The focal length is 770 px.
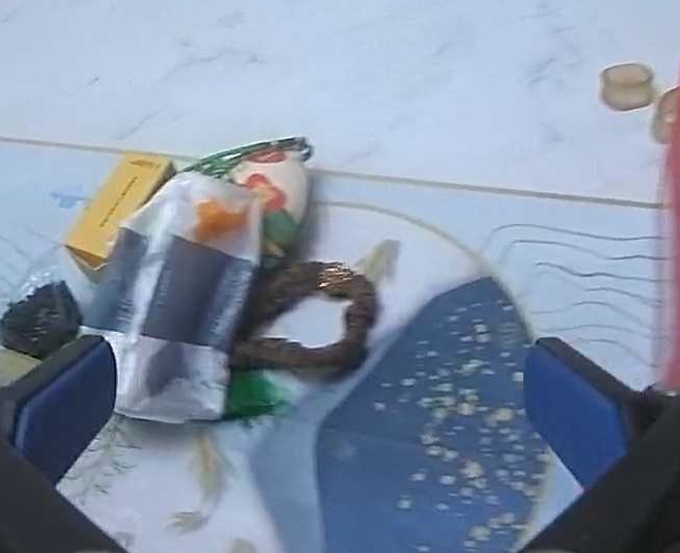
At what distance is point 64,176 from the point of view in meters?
0.471

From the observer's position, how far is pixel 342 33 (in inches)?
19.85

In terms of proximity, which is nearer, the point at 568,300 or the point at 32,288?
the point at 568,300

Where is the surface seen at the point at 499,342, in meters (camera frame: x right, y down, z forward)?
(0.075, 0.032, 0.361)

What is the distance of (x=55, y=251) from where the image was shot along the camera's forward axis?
1.431ft

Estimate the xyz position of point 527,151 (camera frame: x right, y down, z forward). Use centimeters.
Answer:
(10.5, -6.8, 42.2)

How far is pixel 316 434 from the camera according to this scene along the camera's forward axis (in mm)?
350

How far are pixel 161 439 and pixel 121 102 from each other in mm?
252

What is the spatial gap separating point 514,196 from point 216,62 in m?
0.230

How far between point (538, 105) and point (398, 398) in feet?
0.660

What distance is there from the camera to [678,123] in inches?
12.32

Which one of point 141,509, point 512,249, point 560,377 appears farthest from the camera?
point 512,249

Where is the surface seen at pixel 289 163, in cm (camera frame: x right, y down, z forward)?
(-2.6, -5.8, 39.7)

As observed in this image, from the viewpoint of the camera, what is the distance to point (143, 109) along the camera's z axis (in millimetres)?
495

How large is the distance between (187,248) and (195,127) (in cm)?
16.2

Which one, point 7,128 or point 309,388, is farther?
point 7,128

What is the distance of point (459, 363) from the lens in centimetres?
35.9

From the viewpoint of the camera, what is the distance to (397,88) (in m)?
0.466

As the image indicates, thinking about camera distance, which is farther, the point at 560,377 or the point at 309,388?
the point at 309,388

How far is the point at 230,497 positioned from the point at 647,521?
0.955 feet

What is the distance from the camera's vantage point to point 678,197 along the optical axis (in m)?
0.310

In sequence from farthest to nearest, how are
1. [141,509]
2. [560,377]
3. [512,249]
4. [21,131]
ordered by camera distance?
[21,131]
[512,249]
[141,509]
[560,377]

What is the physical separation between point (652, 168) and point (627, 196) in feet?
0.085
